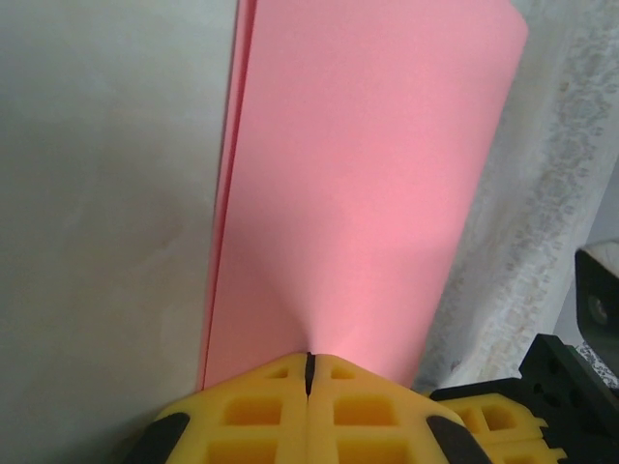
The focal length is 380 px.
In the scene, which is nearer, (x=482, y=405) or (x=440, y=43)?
(x=440, y=43)

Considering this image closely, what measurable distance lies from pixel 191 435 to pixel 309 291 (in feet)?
0.102

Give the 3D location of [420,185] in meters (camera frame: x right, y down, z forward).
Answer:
(0.027, -0.012, 0.089)

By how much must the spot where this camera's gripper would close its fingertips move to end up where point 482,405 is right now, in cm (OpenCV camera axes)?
(6.5, 2.8, 4.4)

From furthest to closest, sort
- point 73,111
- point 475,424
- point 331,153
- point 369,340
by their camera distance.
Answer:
point 475,424
point 369,340
point 331,153
point 73,111

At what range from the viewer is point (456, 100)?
0.286 ft

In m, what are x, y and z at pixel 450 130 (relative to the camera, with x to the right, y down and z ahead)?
(0.035, -0.025, 0.090)

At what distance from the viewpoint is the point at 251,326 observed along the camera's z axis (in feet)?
0.214

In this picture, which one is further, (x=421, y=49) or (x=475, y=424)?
(x=475, y=424)

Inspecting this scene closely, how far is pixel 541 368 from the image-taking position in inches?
5.88

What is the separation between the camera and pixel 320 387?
0.073 m

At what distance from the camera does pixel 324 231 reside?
0.069 meters

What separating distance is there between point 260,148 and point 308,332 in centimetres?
4.2

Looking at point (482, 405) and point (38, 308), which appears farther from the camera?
point (482, 405)

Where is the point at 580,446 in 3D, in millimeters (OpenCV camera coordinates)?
(89, 68, 121)

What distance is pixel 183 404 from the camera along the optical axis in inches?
2.64

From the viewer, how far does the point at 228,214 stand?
53 mm

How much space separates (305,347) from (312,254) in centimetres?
2.3

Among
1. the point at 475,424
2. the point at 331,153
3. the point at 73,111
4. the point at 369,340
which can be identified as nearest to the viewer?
the point at 73,111

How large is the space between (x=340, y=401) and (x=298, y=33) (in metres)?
0.062

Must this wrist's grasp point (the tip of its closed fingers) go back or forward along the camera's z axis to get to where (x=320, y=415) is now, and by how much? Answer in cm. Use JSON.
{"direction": "back", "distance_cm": 3.0}

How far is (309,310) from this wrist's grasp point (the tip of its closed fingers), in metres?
0.026

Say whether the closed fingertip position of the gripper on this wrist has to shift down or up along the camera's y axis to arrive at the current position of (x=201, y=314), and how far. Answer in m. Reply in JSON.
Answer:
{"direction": "up", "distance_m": 0.022}

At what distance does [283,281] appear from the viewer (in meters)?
0.067

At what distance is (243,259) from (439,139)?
57mm

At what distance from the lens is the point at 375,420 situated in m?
0.073

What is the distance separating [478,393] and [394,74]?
5.03 inches
